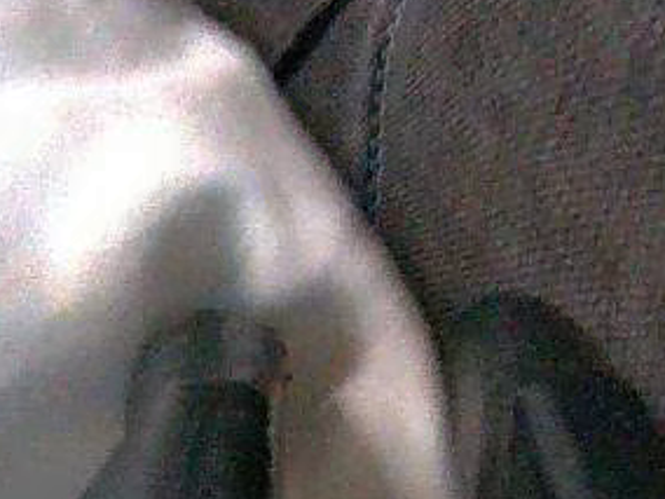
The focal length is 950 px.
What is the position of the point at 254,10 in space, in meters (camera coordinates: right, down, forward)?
(-0.013, -0.039, 0.155)

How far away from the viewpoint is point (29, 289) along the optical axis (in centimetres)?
9.4

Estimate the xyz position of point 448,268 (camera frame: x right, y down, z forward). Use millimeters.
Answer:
(14, 2, 115)

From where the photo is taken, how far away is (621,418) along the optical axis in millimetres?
83

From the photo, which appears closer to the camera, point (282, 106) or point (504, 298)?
point (504, 298)

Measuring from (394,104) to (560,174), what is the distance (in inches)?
1.16

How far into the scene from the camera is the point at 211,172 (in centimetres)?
10.8

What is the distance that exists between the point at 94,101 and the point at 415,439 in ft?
0.18

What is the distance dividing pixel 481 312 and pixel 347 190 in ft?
0.09

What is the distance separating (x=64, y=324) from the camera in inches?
3.69

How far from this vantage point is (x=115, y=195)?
10.2 cm

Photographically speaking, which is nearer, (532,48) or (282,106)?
(532,48)

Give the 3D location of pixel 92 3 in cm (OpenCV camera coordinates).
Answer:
(-3.2, -3.3, 12.5)

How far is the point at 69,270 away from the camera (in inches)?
3.78

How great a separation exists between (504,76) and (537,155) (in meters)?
0.01

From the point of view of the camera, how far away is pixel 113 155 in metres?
0.11

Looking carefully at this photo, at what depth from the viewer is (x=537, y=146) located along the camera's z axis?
0.10 meters

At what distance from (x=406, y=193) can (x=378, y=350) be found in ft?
0.07

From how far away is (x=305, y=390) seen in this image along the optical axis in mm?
104

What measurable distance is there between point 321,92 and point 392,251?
0.090 feet
